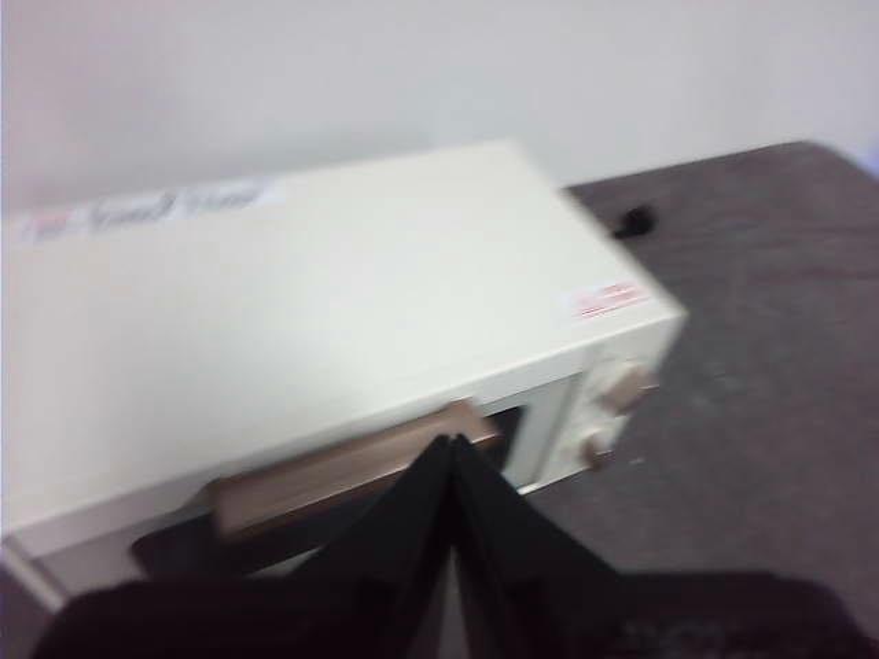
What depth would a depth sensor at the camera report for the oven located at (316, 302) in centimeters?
34.6
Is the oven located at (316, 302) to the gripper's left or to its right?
left
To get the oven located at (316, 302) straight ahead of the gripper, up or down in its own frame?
down
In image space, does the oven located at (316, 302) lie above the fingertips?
yes
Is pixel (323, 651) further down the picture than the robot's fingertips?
yes
